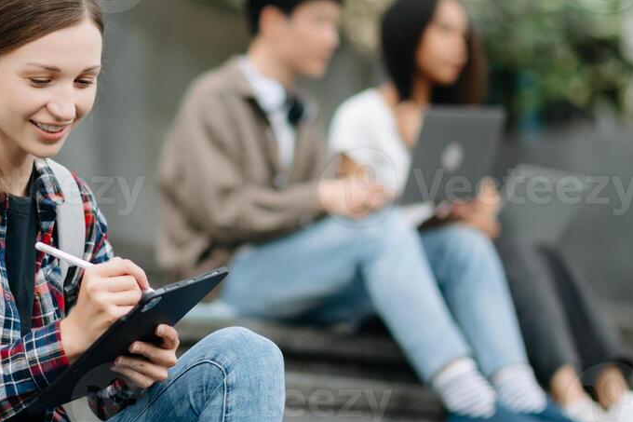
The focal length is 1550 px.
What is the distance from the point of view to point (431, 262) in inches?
176

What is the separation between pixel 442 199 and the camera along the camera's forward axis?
4.39 metres

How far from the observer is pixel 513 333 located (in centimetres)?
432

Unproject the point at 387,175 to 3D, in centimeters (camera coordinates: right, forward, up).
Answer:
(21, 470, 11)

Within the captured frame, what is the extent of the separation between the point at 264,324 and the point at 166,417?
1.91m

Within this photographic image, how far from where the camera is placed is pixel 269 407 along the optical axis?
2479 mm

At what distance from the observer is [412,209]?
178 inches

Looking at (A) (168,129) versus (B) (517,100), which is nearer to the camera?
(A) (168,129)

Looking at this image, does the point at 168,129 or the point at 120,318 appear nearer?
the point at 120,318

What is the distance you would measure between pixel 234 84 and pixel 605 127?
14.7ft

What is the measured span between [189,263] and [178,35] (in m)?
3.61

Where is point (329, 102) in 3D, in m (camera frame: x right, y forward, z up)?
(0.07, 8.59, 0.59)

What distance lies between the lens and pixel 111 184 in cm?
743

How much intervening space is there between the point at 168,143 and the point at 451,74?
93 cm

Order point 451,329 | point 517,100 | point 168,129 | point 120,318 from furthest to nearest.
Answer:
1. point 517,100
2. point 168,129
3. point 451,329
4. point 120,318

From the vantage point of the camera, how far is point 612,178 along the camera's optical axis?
317 inches

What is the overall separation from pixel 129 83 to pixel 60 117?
5.25m

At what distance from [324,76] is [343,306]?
13.5ft

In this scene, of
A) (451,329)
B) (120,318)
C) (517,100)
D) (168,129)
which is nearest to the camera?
(120,318)

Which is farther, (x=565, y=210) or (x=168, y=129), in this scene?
(x=168, y=129)

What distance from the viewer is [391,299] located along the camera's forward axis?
167 inches

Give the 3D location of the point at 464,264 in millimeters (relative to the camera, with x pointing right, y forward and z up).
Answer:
(411, 4379, -148)

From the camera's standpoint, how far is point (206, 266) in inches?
177
